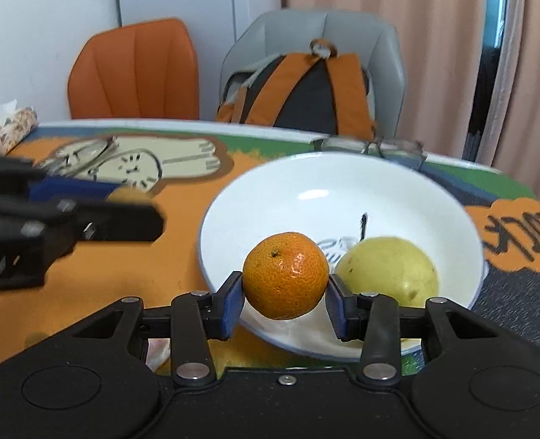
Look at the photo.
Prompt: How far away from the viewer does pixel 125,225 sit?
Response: around 12 cm

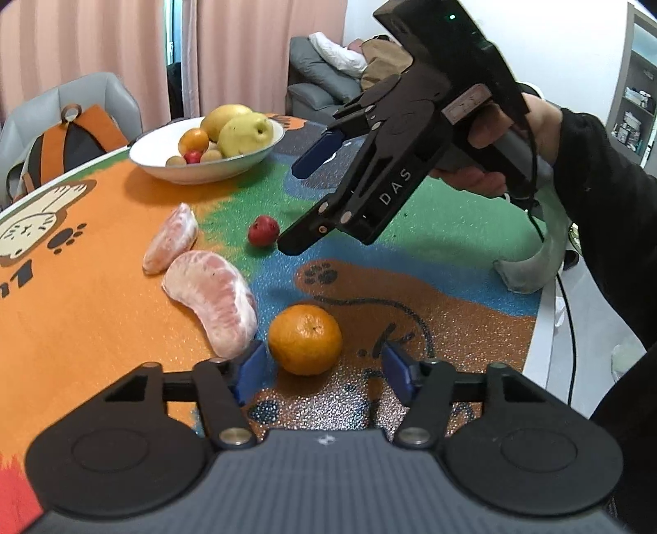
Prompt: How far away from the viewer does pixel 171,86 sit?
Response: around 132 cm

